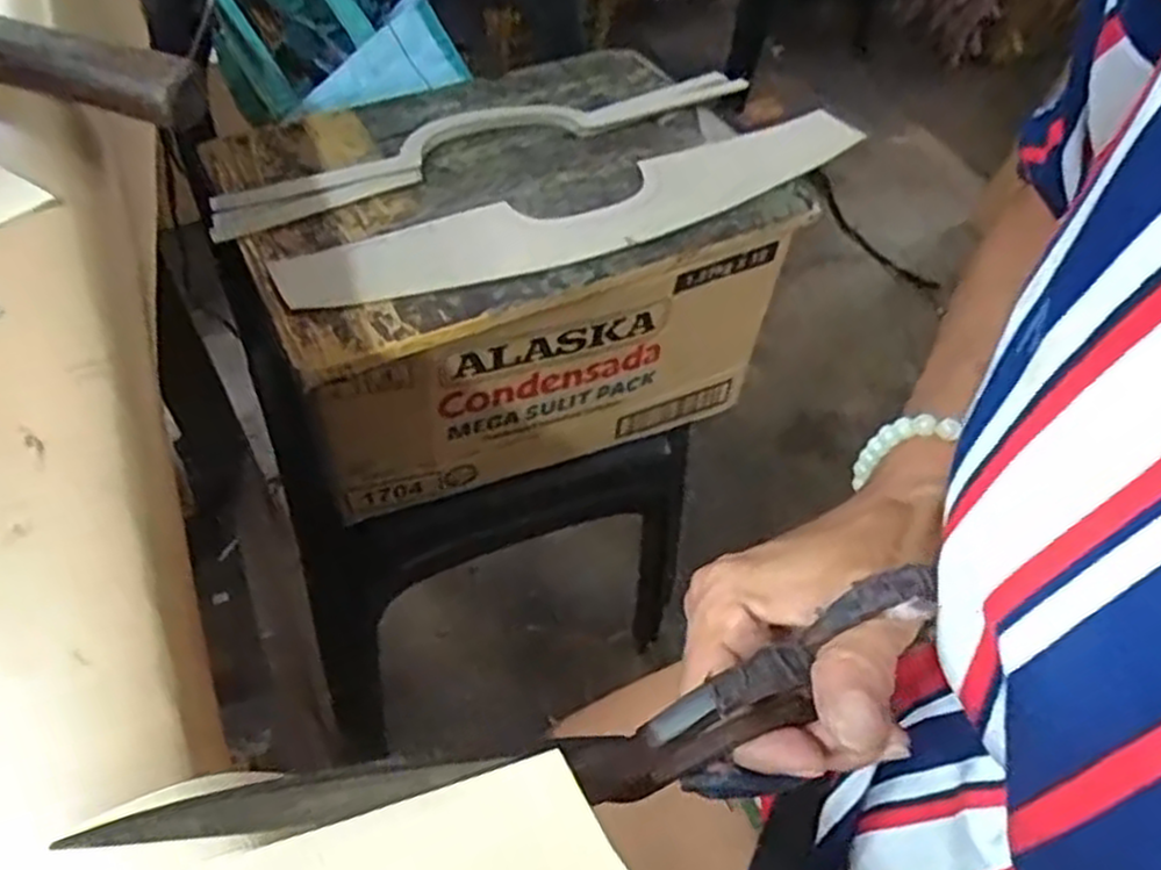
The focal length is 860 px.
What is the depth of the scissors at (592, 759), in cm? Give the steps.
Opposite edges: (62, 849), (938, 586)
Real size parallel to the image plane ≈ 22.3 cm
Size in the image = sqrt((938 - 62)^2 + (849 - 586)^2) = 915 px
Distance = focal length * real size / size in the image = 860 * 22.3 / 915 = 21.0 cm
